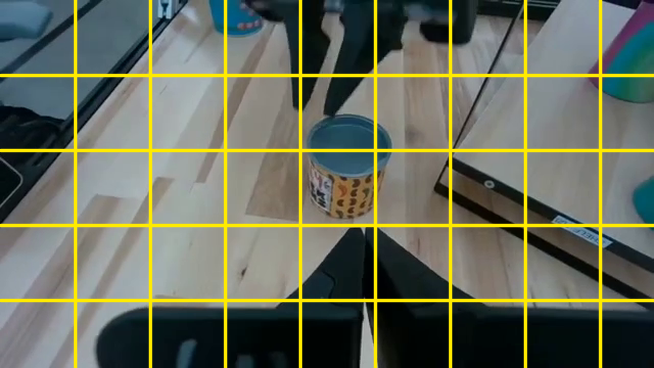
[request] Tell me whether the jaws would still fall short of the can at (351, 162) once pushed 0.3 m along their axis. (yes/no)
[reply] No.
